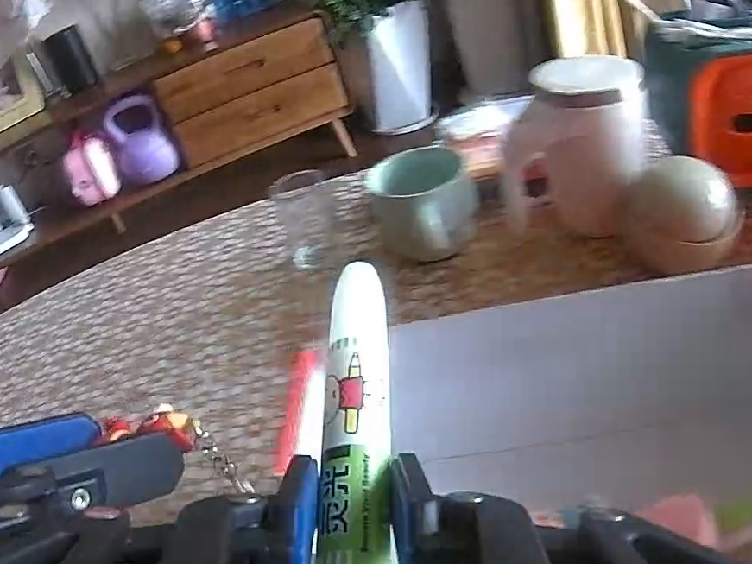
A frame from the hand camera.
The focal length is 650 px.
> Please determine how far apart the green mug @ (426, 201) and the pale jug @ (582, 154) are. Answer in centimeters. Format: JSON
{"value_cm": 12.7}
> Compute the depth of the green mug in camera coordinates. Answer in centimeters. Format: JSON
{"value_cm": 49.3}
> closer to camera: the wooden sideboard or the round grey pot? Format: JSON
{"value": "round grey pot"}
